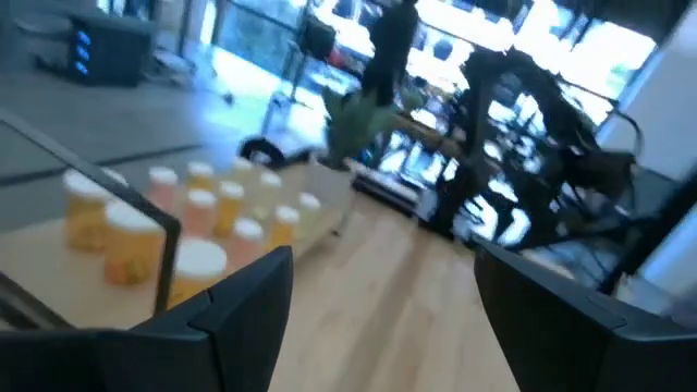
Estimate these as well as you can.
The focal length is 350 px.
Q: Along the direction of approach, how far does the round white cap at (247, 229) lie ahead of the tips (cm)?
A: Estimated 21.9 centimeters.
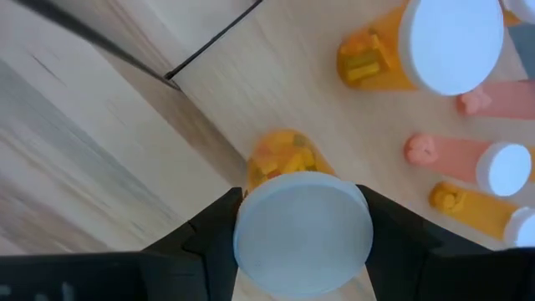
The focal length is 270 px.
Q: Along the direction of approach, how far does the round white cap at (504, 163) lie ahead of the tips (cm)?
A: Estimated 2.2 centimeters.
